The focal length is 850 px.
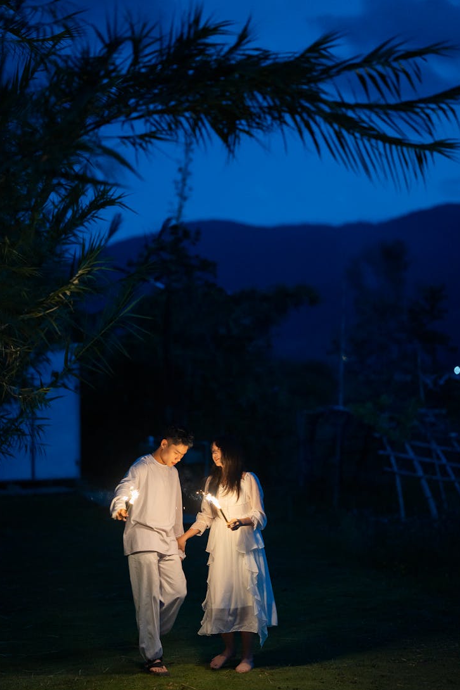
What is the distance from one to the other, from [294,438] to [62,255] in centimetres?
1578

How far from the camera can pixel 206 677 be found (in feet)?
18.2

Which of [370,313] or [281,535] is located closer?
[281,535]

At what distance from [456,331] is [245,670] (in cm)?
4775

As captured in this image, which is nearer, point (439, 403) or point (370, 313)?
point (439, 403)

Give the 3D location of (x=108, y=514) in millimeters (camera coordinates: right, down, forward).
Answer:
(-2106, 2921, 14621)

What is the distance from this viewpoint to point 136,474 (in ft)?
19.0

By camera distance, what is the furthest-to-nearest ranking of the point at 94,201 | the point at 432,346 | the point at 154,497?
the point at 432,346 > the point at 154,497 > the point at 94,201

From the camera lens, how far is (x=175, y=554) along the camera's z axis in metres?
5.85

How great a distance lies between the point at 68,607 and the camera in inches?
319

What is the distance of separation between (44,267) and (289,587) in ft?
18.9

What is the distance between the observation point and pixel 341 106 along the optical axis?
3.66m

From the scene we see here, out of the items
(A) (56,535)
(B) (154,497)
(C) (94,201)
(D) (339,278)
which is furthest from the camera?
(D) (339,278)

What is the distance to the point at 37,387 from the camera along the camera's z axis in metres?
5.16

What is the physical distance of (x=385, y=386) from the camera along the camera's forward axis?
3519cm

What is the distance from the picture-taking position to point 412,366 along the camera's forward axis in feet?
109

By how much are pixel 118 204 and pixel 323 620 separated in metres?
4.85

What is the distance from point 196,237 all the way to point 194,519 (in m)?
7.53

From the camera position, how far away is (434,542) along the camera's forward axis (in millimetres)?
10977

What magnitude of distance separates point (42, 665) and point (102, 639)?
92 cm

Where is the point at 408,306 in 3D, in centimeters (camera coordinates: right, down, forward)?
(836, -178, 3957)

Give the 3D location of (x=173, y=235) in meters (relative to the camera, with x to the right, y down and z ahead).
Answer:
(-1.26, -2.44, 18.84)

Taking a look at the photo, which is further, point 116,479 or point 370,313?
point 370,313
